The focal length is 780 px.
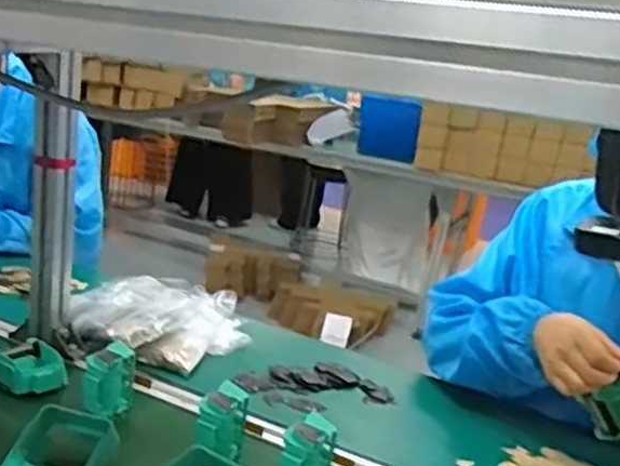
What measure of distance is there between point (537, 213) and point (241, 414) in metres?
0.52

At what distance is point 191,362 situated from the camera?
1.05 metres

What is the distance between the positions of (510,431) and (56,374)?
60.1 cm

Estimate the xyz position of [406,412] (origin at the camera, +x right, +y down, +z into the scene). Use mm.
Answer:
(125, 242, 1058)

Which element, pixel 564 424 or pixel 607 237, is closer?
pixel 607 237

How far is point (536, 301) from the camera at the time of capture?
1.05m

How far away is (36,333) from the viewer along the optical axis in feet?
3.37

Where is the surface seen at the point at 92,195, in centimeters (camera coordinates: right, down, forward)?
(-41.6, -7.3, 145.3)

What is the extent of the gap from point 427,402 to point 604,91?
0.83 metres

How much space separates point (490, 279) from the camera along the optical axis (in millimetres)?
1123

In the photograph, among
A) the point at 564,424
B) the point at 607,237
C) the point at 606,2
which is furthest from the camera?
the point at 564,424

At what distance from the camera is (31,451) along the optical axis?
0.74 meters

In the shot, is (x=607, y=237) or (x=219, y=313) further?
(x=219, y=313)

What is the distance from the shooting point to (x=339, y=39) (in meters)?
0.34

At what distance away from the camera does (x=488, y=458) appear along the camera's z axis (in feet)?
3.17

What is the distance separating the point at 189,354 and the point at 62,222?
252 millimetres

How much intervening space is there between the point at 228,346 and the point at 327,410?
187 millimetres

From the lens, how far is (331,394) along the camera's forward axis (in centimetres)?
106.5

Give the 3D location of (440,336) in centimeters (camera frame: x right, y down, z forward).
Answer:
(17.8, 15.0, 113.8)

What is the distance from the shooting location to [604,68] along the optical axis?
1.102 ft

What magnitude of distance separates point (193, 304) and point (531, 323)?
17.78 inches

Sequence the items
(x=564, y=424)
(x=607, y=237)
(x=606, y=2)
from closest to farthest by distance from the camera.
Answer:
(x=606, y=2) < (x=607, y=237) < (x=564, y=424)
